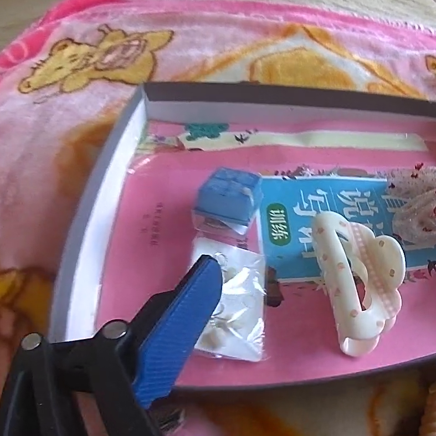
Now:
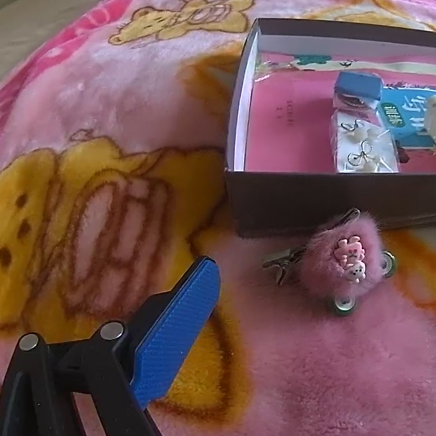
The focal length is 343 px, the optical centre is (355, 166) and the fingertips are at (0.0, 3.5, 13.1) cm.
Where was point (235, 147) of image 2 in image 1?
[74, 293]
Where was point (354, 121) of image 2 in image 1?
[216, 251]
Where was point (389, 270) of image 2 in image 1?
out of view
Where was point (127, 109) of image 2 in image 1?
[7, 202]
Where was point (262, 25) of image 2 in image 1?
[150, 90]
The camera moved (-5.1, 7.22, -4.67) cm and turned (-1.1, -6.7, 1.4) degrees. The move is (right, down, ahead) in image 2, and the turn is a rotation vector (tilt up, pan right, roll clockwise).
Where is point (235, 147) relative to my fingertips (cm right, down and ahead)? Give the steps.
In image 1: (74, 293)
Lens distortion: too large to triangulate
Depth by eye ~ 16.3 cm
Right of the camera ~ -5.9 cm
Down from the camera ~ -0.9 cm
Offset = (right, down, depth) - fingertips = (-5.9, -0.9, 16.3) - (0.0, 3.5, 13.1) = (-5.9, -4.4, 3.2) cm
Between the fingers? no
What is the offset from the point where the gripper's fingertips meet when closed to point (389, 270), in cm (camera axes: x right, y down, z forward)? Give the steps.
In image 1: out of view, so can't triangulate
Depth by eye ~ 14.8 cm
Right of the camera ~ 1.5 cm
Down from the camera ~ 4.7 cm
Offset = (right, down, depth) - fingertips = (1.5, 4.7, 14.8) - (0.0, 3.5, 13.1) = (1.5, 1.2, 1.7) cm
Between the fingers? maybe
